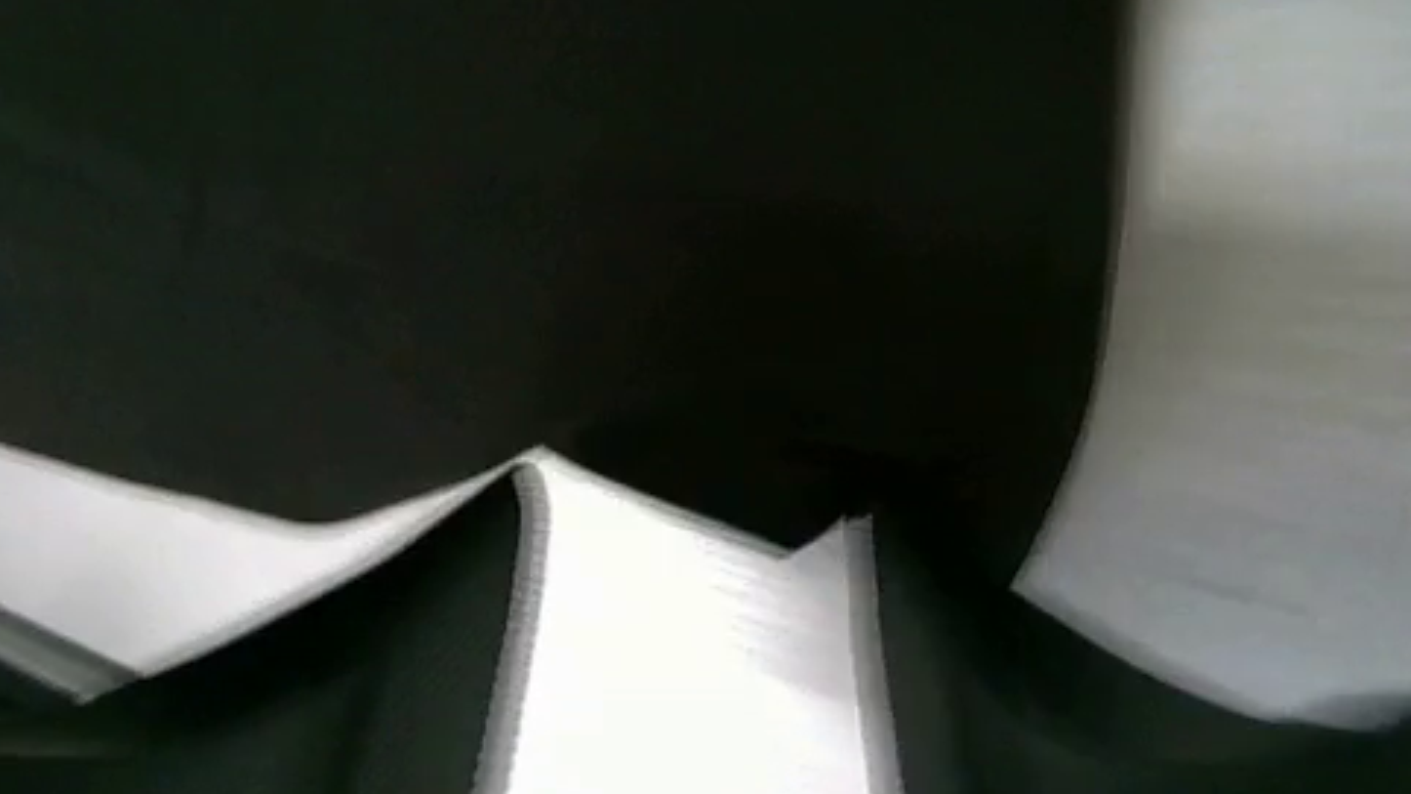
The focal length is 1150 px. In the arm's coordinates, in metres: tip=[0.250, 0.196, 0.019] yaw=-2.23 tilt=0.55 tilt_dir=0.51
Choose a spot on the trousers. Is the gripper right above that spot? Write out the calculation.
Trousers: at (484, 51)
Spot straight below the gripper: (729, 448)
Offset right in the picture ≈ -0.031 m
Offset up in the picture ≈ 0.051 m
Picture right, in the arm's axes = (cos(yaw), sin(yaw)) = (cos(-2.23), sin(-2.23)) = (-0.612, -0.790)
Picture up, in the arm's axes = (-sin(yaw), cos(yaw)) = (0.790, -0.612)
Move = offset right × picture right + offset up × picture up = -0.031 × (-0.612, -0.790) + 0.051 × (0.790, -0.612) = (0.059, -0.007) m
Target = tip + move = (0.250, 0.196) + (0.059, -0.007) = (0.309, 0.189) m
Distance to move = √(0.059² + (-0.007)²) = 0.059 m
Lined up (within 0.02 m)? 0.059 ≥ 0.02, so no
